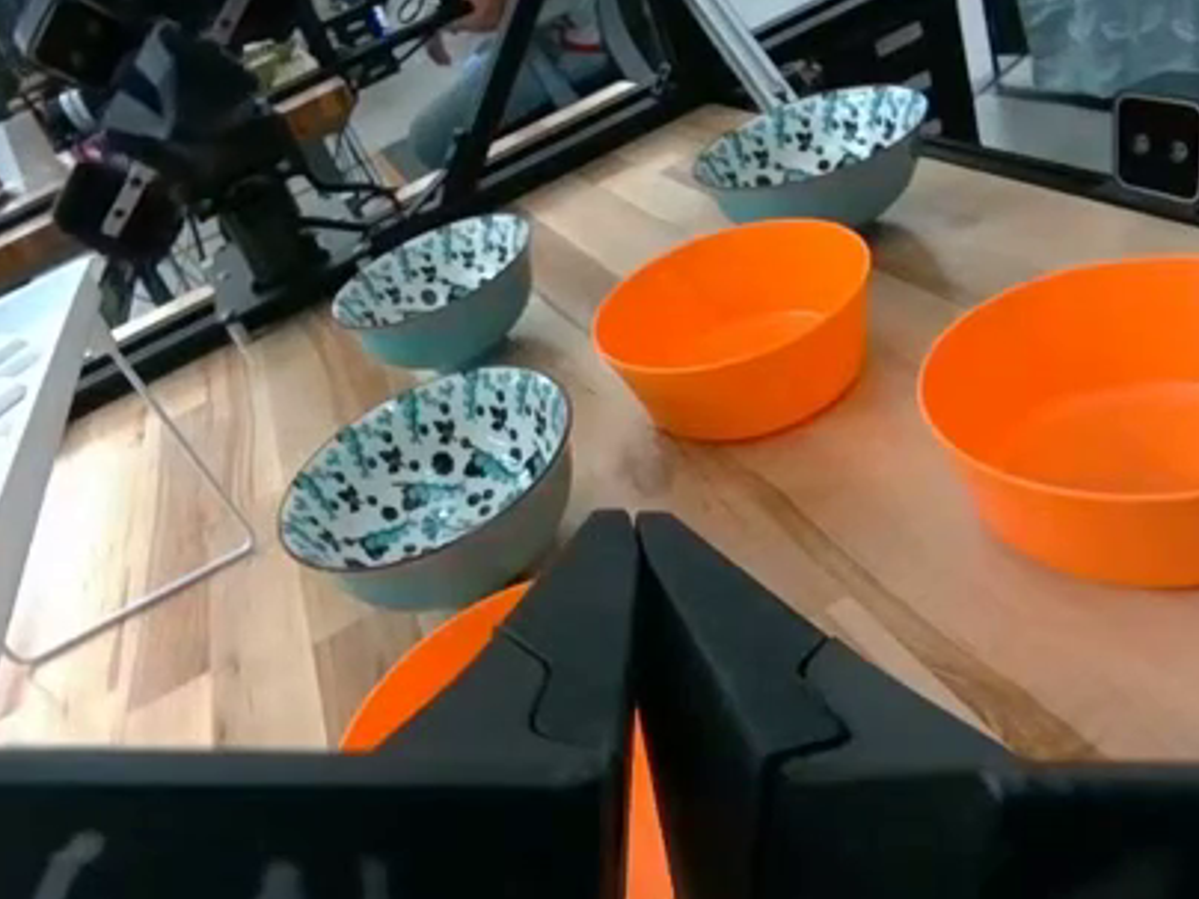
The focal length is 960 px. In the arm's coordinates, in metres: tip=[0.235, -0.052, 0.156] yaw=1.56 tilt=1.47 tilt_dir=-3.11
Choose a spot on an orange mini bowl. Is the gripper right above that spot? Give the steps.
Orange mini bowl: pixel (1161, 390)
Where the gripper would land: below the image
Error right in the image ≈ 0.152 m
Error up in the image ≈ 0.204 m
Image right, in the arm's axes = (cos(yaw), sin(yaw)) = (cos(1.56), sin(1.56)) = (0.011, 1.000)
Image up, in the arm's axes = (-sin(yaw), cos(yaw)) = (-1.000, 0.011)
Move = error right · image right + error up · image up = 0.152 · (0.011, 1.000) + 0.204 · (-1.000, 0.011) = (-0.202, 0.154) m
New position = tip + move = (0.235, -0.052) + (-0.202, 0.154) = (0.033, 0.102) m
Distance to move = √((-0.202)² + 0.154²) = 0.254 m
Lined up (within 0.02 m)? 0.254 ≥ 0.02, so no
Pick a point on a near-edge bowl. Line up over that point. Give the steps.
Near-edge bowl: pixel (422, 505)
Where the gripper would land: below the image
Error right in the image ≈ -0.125 m
Error up in the image ≈ 0.262 m
Image right, in the arm's axes = (cos(yaw), sin(yaw)) = (cos(1.56), sin(1.56)) = (0.011, 1.000)
Image up, in the arm's axes = (-sin(yaw), cos(yaw)) = (-1.000, 0.011)
Move = error right · image right + error up · image up = -0.125 · (0.011, 1.000) + 0.262 · (-1.000, 0.011) = (-0.263, -0.122) m
New position = tip + move = (0.235, -0.052) + (-0.263, -0.122) = (-0.028, -0.174) m
Distance to move = √((-0.263)² + (-0.122)²) = 0.290 m
Lined up before the move (within 0.02 m)? 0.290 ≥ 0.02, so no
